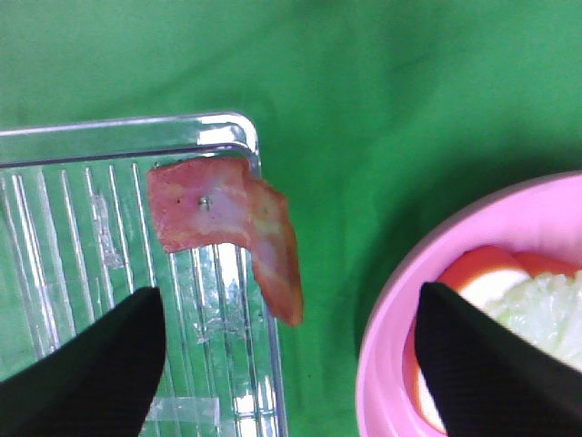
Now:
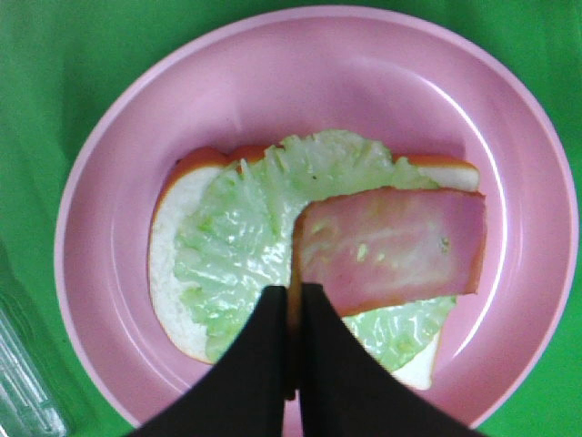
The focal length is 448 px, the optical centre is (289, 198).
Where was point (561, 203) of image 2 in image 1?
out of view
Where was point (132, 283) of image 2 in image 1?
[402, 346]
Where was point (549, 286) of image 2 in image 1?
out of view
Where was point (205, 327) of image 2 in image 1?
hidden
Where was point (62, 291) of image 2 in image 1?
[374, 346]
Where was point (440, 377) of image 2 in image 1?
out of view
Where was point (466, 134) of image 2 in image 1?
out of view
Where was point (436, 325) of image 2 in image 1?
out of view
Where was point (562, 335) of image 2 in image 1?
out of view
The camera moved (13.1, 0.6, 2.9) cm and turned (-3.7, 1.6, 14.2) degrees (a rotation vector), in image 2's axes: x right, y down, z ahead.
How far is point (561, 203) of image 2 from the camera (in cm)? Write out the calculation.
Match in image 1: out of view, so can't triangulate
Estimated depth ≈ 18.5 cm
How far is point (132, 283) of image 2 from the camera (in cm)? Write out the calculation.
Match in image 1: (402, 346)
Lens distortion: small
Without the rotation = (402, 346) rotated by (3.7, -1.6, -14.2) degrees = (416, 284)
Parallax in x = 416 − 132 = 284 px
Pixels from centre = 416 − 289 = 127 px
Depth = (focal length × move right − pixels from centre × move ahead) / parallax = (448 × 13.1 − 127 × 2.9) / 284 = (5868.8 − 368.3) / 284 = 5500.5 / 284 = 19.4 cm
